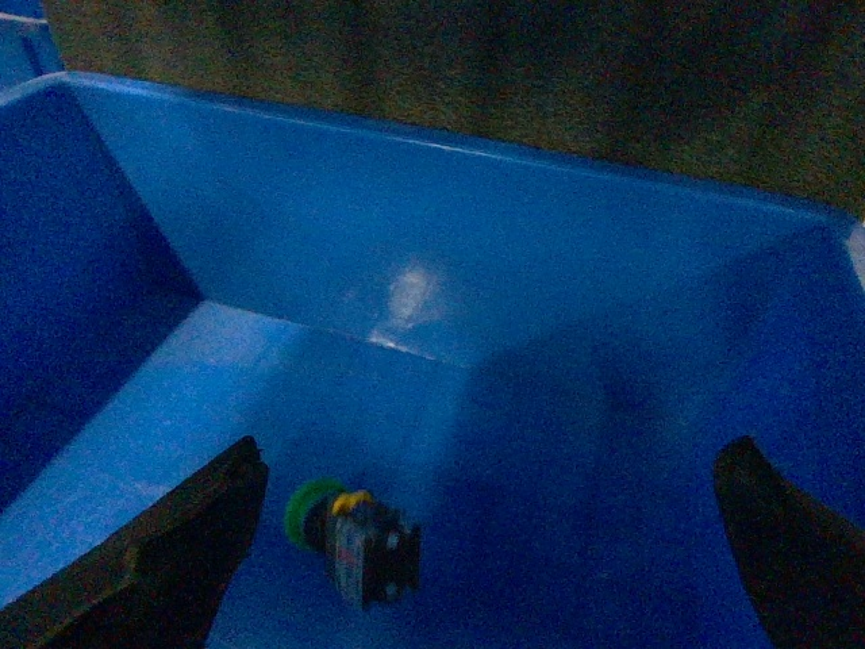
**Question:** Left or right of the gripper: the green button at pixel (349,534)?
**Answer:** left

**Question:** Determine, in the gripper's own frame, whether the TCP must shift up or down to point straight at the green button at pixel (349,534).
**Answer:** down

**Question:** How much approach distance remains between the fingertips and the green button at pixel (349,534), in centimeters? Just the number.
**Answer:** 8.3

